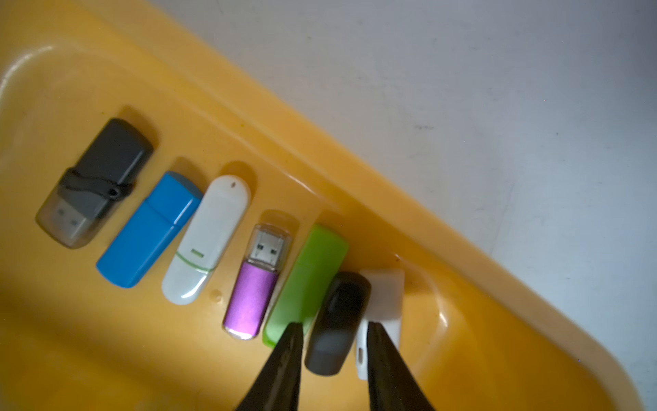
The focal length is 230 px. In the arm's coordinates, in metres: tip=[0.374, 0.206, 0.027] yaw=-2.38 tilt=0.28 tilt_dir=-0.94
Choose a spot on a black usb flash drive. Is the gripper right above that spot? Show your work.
Black usb flash drive: pixel (338, 309)
Where the gripper would land: (328, 325)
Error right in the image ≈ 0.004 m
Error up in the image ≈ 0.007 m
Image right, in the arm's axes = (cos(yaw), sin(yaw)) = (cos(-2.38), sin(-2.38)) = (-0.724, -0.690)
Image up, in the arm's axes = (-sin(yaw), cos(yaw)) = (0.690, -0.724)
Move = error right * image right + error up * image up = 0.004 * (-0.724, -0.690) + 0.007 * (0.690, -0.724) = (0.002, -0.008) m
New position = tip + move = (0.374, 0.206) + (0.002, -0.008) = (0.376, 0.198) m
Distance to move = sqrt(0.002^2 + (-0.008)^2) = 0.008 m
Lined up (within 0.02 m)? 0.008 < 0.02, so yes
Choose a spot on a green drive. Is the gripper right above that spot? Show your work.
Green drive: pixel (312, 266)
Where the gripper would land: (328, 325)
Error right in the image ≈ -0.007 m
Error up in the image ≈ 0.023 m
Image right, in the arm's axes = (cos(yaw), sin(yaw)) = (cos(-2.38), sin(-2.38)) = (-0.724, -0.690)
Image up, in the arm's axes = (-sin(yaw), cos(yaw)) = (0.690, -0.724)
Move = error right * image right + error up * image up = -0.007 * (-0.724, -0.690) + 0.023 * (0.690, -0.724) = (0.021, -0.012) m
New position = tip + move = (0.374, 0.206) + (0.021, -0.012) = (0.395, 0.194) m
Distance to move = sqrt(0.021^2 + (-0.012)^2) = 0.024 m
Lined up (within 0.02 m)? 0.024 >= 0.02, so no
